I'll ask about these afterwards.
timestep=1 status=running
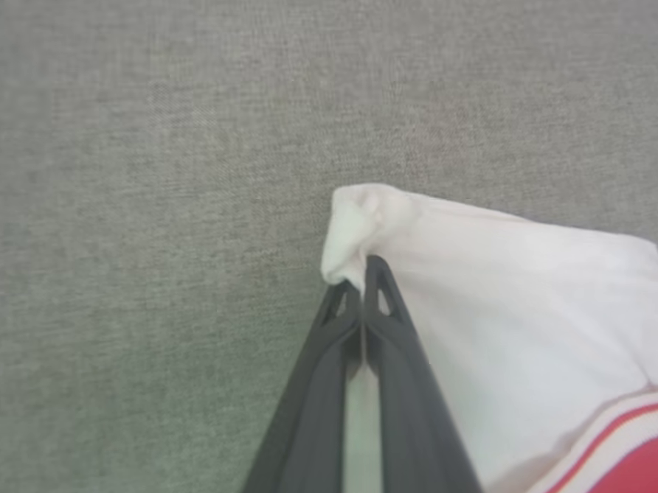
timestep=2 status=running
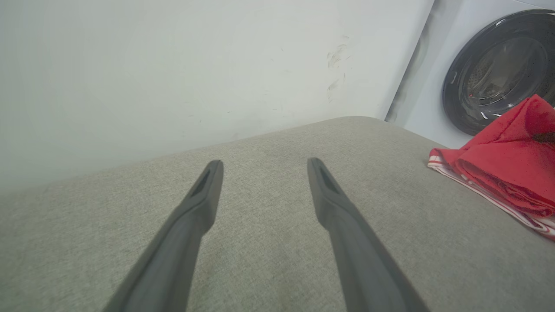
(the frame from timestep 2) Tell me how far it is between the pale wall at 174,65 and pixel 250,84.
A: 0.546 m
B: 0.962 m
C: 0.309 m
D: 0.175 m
D

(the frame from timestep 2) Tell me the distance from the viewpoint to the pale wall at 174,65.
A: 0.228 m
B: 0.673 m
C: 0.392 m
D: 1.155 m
C

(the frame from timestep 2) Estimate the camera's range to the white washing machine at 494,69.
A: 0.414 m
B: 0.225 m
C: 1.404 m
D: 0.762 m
D

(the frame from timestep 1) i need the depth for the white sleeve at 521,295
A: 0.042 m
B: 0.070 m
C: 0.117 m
C

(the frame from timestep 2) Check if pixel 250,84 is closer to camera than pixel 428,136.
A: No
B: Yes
B

